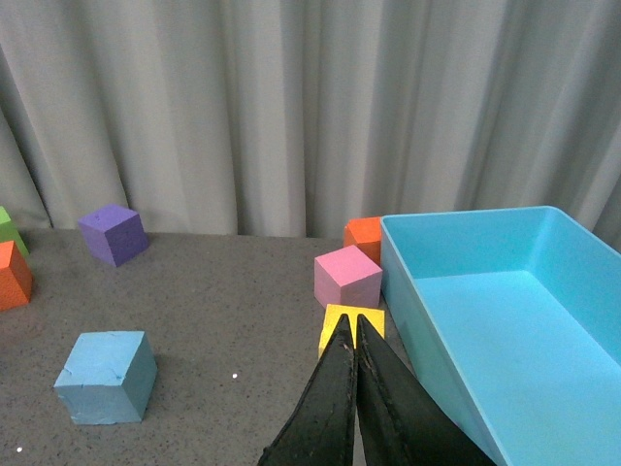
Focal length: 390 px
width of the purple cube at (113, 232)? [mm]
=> 85 millimeters
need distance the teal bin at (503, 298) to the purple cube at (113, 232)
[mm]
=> 535 millimeters
